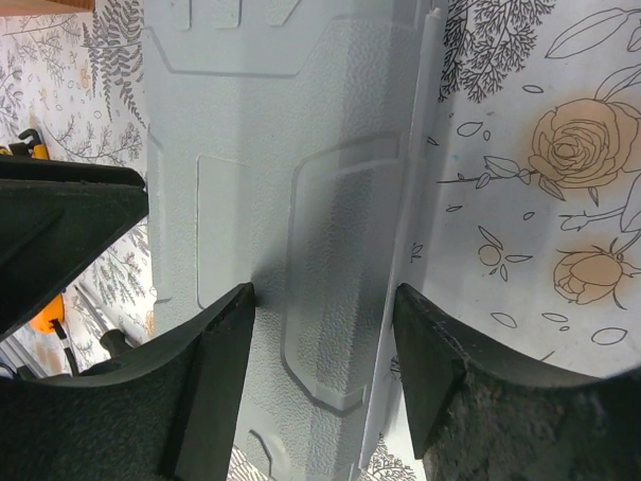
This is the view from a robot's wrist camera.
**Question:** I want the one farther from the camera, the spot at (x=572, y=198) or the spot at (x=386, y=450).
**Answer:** The spot at (x=386, y=450)

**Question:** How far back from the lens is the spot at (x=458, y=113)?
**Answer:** 5.5 in

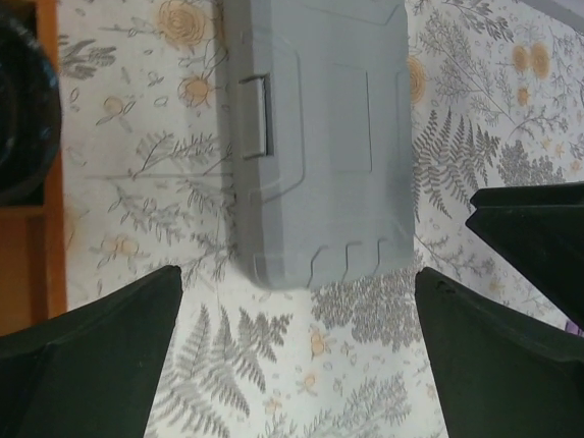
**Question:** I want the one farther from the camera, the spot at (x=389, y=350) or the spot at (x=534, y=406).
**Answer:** The spot at (x=389, y=350)

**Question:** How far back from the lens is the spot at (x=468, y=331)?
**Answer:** 3.9 in

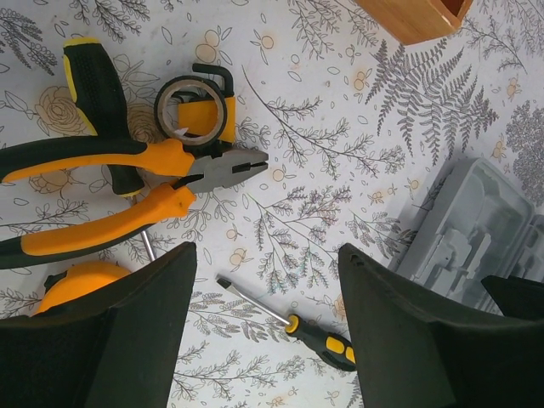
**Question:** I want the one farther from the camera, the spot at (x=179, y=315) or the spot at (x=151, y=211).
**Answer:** The spot at (x=151, y=211)

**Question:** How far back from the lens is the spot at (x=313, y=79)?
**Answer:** 9.2 in

